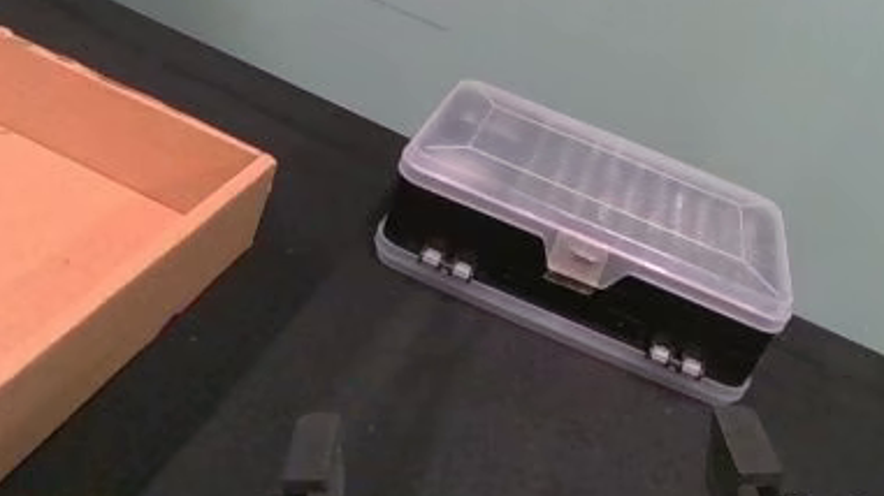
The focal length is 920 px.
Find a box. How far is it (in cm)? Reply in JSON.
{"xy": [530, 212], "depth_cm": 33.7}
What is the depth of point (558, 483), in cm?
29.0
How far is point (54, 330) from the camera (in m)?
0.223
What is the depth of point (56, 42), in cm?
42.6
